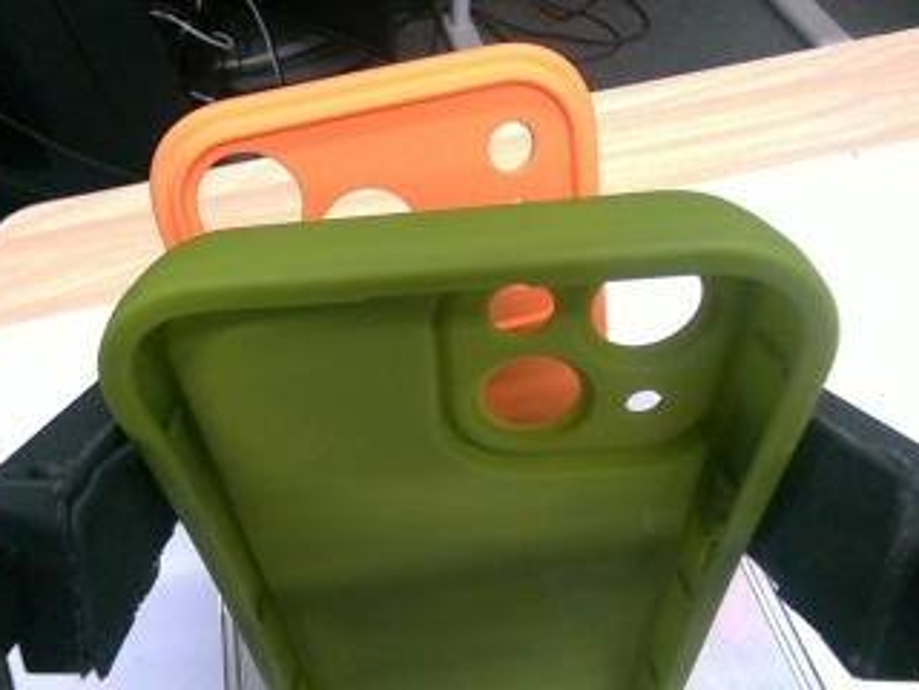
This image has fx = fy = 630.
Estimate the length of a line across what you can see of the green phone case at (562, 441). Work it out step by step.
Real size: about 7.6 cm
Endpoints: (136, 441), (796, 441)
Apparent size = 796 - 136 = 660 px
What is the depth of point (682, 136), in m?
0.311
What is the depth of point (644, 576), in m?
0.096
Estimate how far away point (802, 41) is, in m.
1.356
